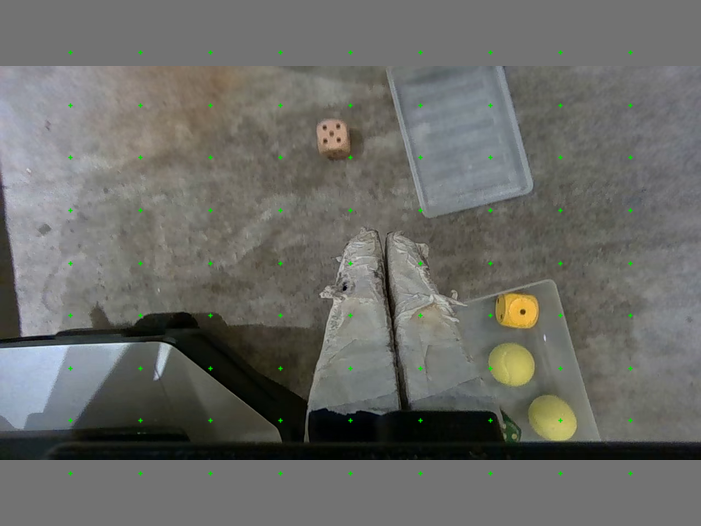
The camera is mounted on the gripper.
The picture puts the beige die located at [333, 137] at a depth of 22.0 inches.
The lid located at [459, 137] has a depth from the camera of 23.2 inches.
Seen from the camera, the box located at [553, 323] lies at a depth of 20.9 inches.
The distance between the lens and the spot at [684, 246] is 22.1 inches.
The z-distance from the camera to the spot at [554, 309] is 20.2 inches.
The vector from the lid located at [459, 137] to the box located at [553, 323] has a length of 13.1 inches.
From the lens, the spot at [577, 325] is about 22.6 inches away.
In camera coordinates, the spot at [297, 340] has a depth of 24.0 inches.
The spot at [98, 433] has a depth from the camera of 14.7 inches.
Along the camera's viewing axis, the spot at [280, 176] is 24.2 inches out.
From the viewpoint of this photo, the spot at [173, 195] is 24.8 inches away.
